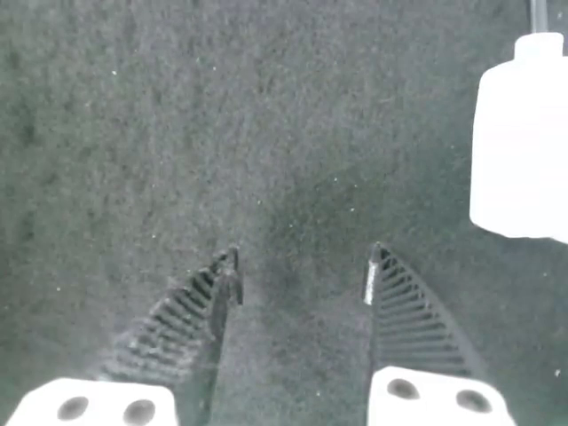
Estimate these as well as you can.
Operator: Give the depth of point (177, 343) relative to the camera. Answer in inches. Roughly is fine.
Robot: ~3 inches
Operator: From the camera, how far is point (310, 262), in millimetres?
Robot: ~135 millimetres
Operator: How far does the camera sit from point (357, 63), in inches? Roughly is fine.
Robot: ~5 inches
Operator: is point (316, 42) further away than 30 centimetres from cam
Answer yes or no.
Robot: no
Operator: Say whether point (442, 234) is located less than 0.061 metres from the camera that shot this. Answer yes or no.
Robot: no
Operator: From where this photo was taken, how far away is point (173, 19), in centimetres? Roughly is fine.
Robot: ~12 centimetres
